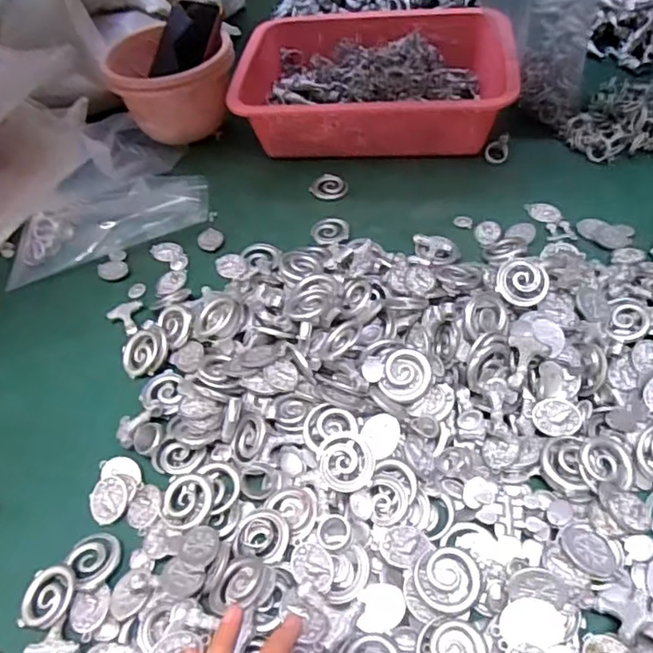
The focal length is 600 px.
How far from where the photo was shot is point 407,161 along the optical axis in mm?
665

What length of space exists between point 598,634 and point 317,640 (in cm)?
15.6

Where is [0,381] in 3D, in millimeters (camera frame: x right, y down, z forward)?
(-280, 47, 518)

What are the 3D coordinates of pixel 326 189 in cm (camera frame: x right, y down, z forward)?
(0.0, -14.6, 64.2)

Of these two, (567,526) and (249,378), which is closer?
(567,526)

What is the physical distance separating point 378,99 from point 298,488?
0.460m

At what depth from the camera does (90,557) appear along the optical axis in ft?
1.306

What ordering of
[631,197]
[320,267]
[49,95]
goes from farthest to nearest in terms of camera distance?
[49,95] > [631,197] > [320,267]

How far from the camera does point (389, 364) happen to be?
0.433m

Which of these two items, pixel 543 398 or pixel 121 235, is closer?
pixel 543 398

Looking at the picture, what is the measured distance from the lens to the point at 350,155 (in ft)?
2.217

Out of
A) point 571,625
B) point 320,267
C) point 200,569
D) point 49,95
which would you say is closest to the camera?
point 571,625

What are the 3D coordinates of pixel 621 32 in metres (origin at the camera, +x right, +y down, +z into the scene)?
(0.382, -0.381, 0.782)

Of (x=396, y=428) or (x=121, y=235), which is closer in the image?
(x=396, y=428)

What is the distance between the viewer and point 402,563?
0.367 metres

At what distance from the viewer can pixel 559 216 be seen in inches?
22.84

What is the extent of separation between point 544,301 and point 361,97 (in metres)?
0.345

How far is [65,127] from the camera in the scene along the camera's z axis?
2.306ft

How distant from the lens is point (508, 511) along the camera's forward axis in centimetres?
38.5

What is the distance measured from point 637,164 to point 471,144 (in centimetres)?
17.2

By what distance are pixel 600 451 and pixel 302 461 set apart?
0.659 feet

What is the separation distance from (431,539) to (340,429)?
0.304 feet

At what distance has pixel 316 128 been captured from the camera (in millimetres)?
664
